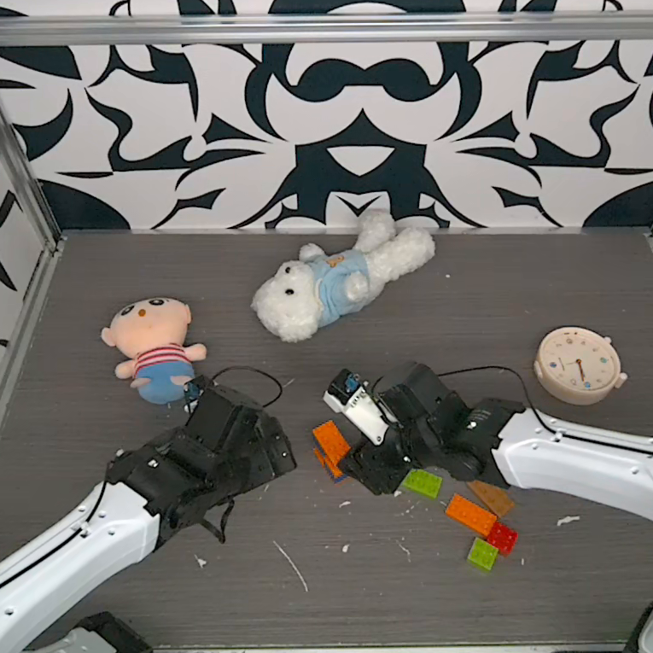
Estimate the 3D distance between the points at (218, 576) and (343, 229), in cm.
66.4
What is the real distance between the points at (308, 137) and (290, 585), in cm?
70.9
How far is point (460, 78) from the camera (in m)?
1.04
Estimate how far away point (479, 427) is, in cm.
64.2
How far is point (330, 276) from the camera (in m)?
1.03
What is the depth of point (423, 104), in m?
1.07
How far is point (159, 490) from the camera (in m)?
0.58
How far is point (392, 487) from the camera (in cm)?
77.3
